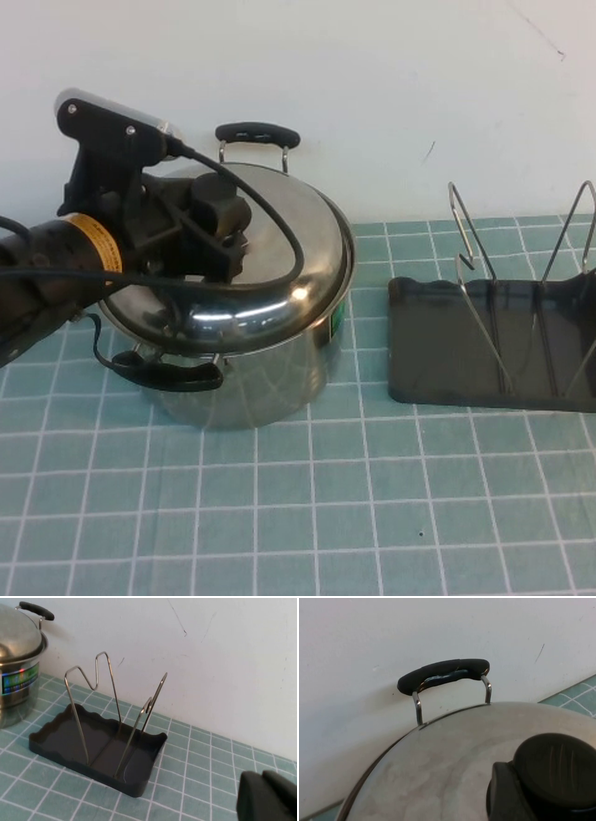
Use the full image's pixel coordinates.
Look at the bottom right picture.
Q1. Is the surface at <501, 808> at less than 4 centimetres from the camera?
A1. No.

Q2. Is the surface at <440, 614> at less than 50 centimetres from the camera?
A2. Yes.

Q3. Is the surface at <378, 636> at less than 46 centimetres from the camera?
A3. Yes.

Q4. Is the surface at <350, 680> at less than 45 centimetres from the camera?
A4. Yes.

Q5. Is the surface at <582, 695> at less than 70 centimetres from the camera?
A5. Yes.

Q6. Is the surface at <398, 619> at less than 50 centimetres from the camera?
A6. Yes.

